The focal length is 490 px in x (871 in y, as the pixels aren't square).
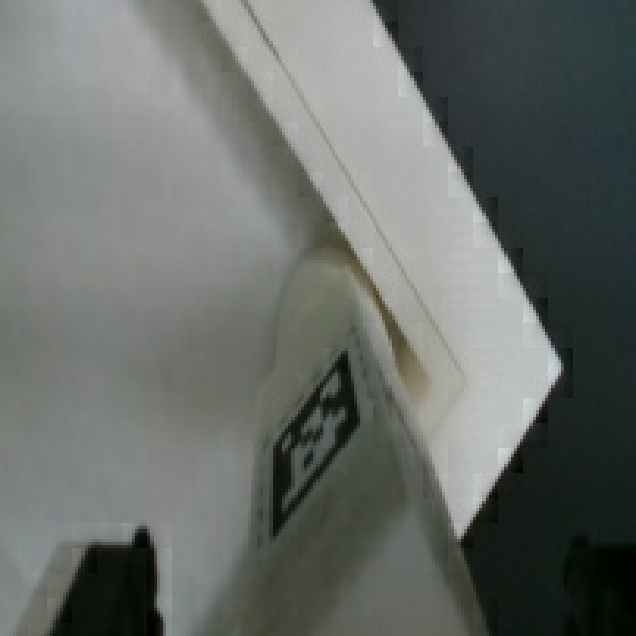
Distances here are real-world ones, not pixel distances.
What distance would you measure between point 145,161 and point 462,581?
0.366 feet

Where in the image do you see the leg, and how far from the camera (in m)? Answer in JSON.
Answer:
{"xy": [355, 474], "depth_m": 0.078}

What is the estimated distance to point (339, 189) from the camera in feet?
0.409

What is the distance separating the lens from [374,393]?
0.286 feet

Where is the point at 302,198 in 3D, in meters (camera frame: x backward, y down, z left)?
(-0.152, -0.021, 0.005)

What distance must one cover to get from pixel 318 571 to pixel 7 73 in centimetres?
12.3

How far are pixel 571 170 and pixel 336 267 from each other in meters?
0.082

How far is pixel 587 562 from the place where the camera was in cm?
8.0

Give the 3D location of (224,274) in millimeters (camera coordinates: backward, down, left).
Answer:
(-154, -8, 29)

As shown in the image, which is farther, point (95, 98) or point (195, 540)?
point (195, 540)

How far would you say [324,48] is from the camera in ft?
0.386

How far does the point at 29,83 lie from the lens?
14.0 cm

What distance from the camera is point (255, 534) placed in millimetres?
93

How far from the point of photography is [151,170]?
14.7 centimetres

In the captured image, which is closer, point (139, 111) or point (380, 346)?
point (380, 346)

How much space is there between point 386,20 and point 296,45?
4.1cm

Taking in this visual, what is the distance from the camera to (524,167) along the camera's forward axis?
15.8cm

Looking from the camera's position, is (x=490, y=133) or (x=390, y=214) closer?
(x=390, y=214)
